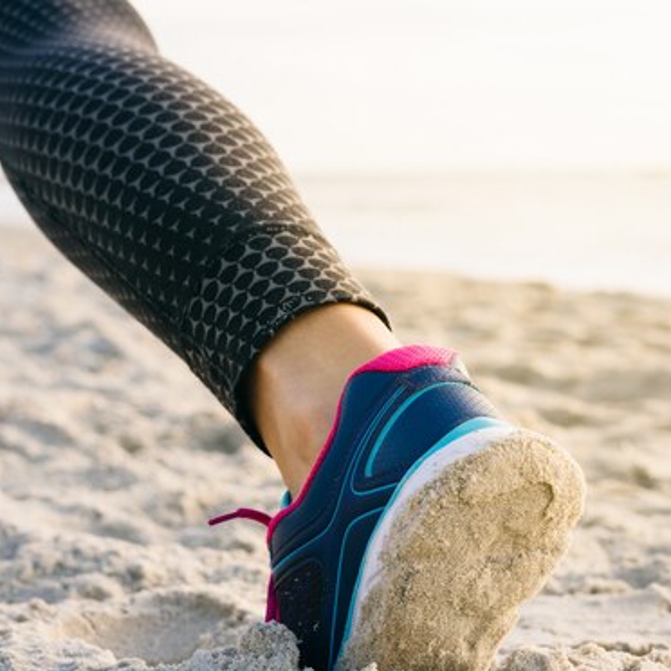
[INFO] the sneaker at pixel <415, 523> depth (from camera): 979 mm.
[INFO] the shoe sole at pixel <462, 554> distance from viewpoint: 992 mm.
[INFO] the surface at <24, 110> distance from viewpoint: 1122 mm.
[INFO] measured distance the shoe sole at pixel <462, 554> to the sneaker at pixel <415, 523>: 34 mm.
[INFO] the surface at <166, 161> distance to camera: 1077 mm.
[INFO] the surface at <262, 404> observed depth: 1054 mm.
